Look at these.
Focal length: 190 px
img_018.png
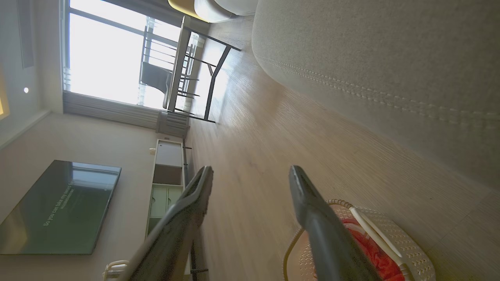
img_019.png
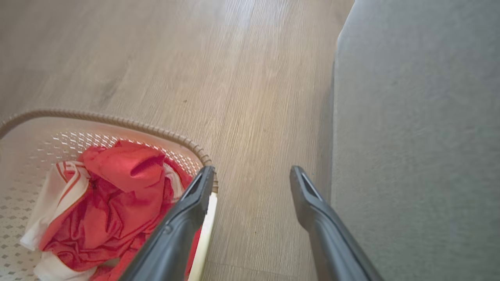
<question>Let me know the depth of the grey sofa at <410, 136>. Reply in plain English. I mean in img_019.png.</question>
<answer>Somewhere near 0.15 metres.</answer>
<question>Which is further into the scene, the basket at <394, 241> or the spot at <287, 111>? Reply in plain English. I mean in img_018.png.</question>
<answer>The spot at <287, 111> sits farther back.</answer>
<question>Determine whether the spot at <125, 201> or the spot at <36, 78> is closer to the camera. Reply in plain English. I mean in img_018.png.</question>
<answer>The spot at <125, 201> is nearer the lens.</answer>
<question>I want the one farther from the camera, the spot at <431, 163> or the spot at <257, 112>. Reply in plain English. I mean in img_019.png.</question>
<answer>The spot at <257, 112> is more distant.</answer>
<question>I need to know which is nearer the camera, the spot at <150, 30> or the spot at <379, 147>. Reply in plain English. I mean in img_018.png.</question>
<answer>Closer: the spot at <379, 147></answer>
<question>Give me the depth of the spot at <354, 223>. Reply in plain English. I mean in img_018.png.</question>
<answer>Somewhere near 0.40 metres.</answer>
